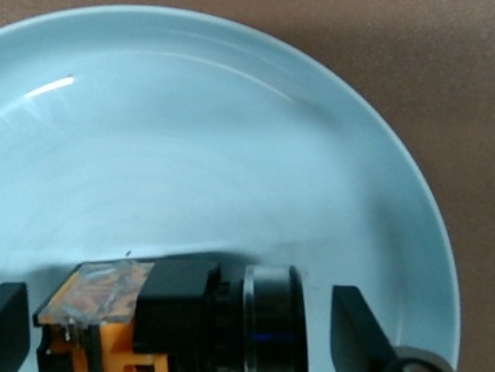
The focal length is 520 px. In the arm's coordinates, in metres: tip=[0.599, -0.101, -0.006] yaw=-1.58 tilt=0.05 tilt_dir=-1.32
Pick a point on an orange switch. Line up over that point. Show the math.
Orange switch: at (168, 343)
Where the gripper would land: (179, 315)
Gap right in the picture: about -0.002 m
Gap up in the picture: about 0.010 m (measured parallel to the ground, though from here the point appears below the landing spot)
Picture right, in the arm's axes = (cos(yaw), sin(yaw)) = (cos(-1.58), sin(-1.58)) = (-0.009, -1.000)
Picture up, in the arm's axes = (-sin(yaw), cos(yaw)) = (1.000, -0.009)
Move = gap right * picture right + gap up * picture up = -0.002 * (-0.009, -1.000) + 0.010 * (1.000, -0.009) = (0.010, 0.002) m
New position = tip + move = (0.599, -0.101) + (0.010, 0.002) = (0.609, -0.099) m
Length of the move = sqrt(0.010^2 + 0.002^2) = 0.010 m
Lined up already (within 0.02 m)? 0.010 < 0.02, so yes
